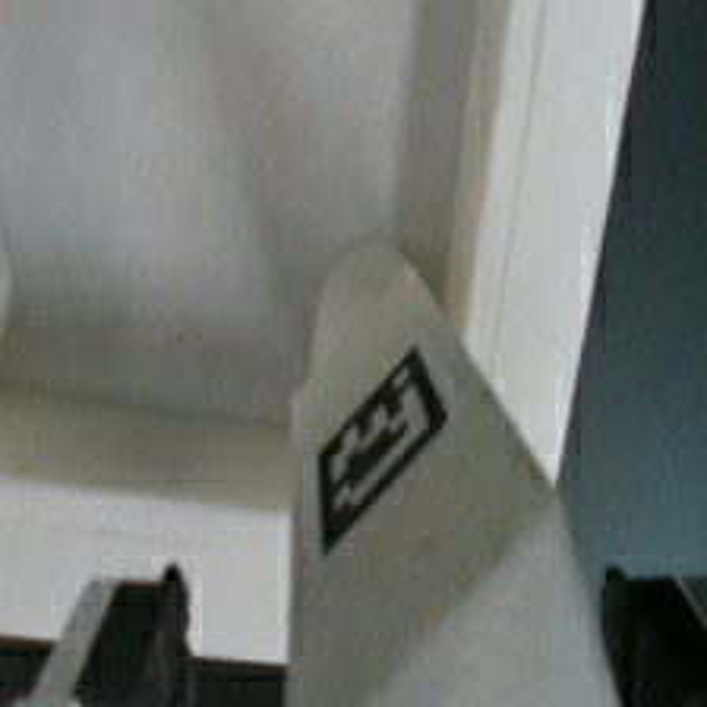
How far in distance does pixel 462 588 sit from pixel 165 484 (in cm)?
8.9

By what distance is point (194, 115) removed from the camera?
4.99 inches

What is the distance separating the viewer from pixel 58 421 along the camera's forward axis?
5.35 inches

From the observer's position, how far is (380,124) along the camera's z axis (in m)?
0.13

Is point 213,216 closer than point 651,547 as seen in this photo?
Yes

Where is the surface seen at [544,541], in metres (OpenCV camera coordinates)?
(0.024, 0.014, 0.065)

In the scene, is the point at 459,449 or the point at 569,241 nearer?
the point at 459,449

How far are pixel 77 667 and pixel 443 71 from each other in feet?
0.35

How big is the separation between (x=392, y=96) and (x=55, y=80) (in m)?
0.08

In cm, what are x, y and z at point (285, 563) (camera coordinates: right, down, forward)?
(-1.9, 3.2, 13.1)

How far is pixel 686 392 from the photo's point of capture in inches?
6.20

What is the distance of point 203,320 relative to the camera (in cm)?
13.8

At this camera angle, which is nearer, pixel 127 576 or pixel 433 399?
pixel 433 399

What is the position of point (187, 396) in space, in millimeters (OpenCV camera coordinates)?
(-49, 8, 143)

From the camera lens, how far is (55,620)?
0.420ft

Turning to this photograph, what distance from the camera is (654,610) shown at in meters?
0.07

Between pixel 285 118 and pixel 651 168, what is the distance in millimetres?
102

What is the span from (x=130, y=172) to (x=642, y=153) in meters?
0.14

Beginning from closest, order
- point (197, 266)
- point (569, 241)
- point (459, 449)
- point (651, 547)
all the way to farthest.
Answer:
1. point (459, 449)
2. point (569, 241)
3. point (197, 266)
4. point (651, 547)

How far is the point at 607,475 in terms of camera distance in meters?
0.16

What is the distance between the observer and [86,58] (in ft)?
0.40

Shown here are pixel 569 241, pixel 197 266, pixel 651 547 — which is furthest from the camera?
pixel 651 547
